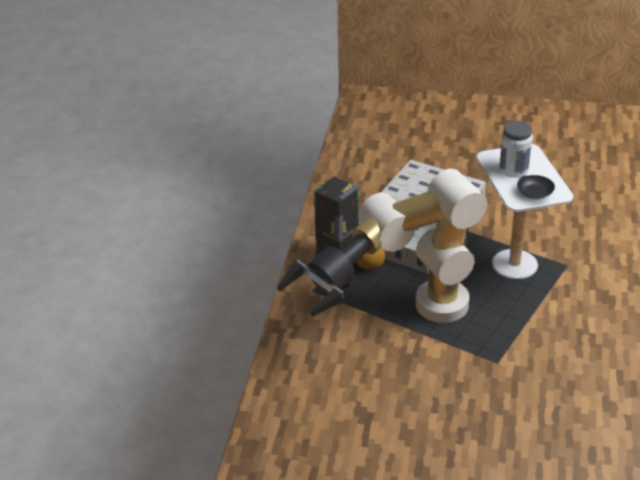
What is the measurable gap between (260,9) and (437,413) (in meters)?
3.00

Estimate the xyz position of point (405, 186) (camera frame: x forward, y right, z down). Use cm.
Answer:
(282.9, 20.3, -12.7)

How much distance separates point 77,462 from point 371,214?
1.13m

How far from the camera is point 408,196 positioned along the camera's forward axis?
2.80 metres

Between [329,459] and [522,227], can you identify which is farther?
[522,227]

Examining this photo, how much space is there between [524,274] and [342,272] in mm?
493

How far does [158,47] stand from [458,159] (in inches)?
81.96

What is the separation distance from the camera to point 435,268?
2.44 meters

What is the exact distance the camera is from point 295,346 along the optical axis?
8.151 feet

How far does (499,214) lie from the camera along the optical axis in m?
2.83

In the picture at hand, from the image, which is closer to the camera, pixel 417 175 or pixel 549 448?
pixel 549 448

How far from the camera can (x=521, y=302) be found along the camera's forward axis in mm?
2576

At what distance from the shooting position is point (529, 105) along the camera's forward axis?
3204 mm

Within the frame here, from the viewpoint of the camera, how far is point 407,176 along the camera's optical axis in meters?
2.86

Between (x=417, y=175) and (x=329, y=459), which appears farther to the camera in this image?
(x=417, y=175)

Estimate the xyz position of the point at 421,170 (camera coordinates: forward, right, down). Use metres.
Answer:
(2.879, 0.246, -0.168)

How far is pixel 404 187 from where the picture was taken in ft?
9.27
